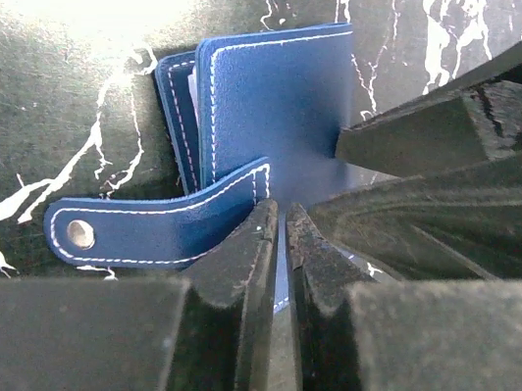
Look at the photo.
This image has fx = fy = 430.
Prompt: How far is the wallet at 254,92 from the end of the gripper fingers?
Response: 1.7 inches

